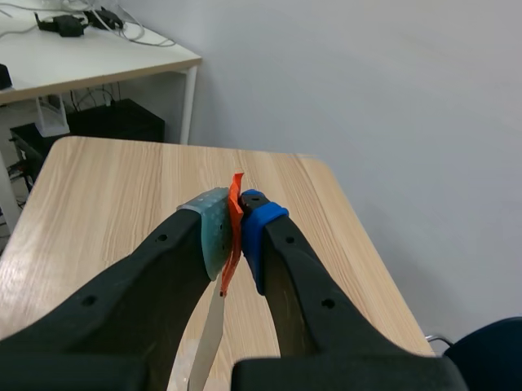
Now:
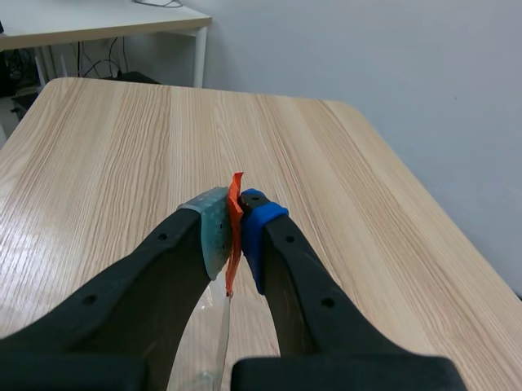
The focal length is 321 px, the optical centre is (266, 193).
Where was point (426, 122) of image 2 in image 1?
[390, 169]
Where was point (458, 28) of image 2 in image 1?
[416, 94]
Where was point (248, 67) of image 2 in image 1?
[234, 104]
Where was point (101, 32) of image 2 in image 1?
[100, 79]
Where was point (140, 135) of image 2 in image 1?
[136, 198]
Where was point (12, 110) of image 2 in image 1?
[11, 139]
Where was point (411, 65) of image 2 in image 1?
[377, 120]
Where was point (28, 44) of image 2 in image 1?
[32, 95]
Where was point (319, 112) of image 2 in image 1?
[292, 167]
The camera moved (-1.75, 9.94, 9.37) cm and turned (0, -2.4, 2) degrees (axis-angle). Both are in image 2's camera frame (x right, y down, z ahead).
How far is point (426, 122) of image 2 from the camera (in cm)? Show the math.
Match in image 1: (390, 169)
Lens distortion: small
With the camera's turn undone = (390, 169) rotated by (0, 2.4, -2) degrees = (405, 164)
Parallax in y = 164 - 122 = 42 px
Pixels from centre = 164 - 193 = -29 px
Depth = (focal length * move down - pixels from centre * move ahead) / parallax = (321 * 9.94 - (-29) * 9.37) / 42 = (3190.74 - (-271.73)) / 42 = 3462.47 / 42 = 82.4 cm
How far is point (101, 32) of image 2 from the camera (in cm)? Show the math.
Match in image 1: (100, 79)
Lens distortion: small
With the camera's turn undone = (100, 79) rotated by (0, 2.4, -2) degrees = (113, 87)
Parallax in y = 87 - 32 = 55 px
Pixels from centre = 87 - 193 = -106 px
Depth = (focal length * move down - pixels from centre * move ahead) / parallax = (321 * 9.94 - (-106) * 9.37) / 55 = (3190.74 - (-993.22)) / 55 = 4183.96 / 55 = 76.1 cm
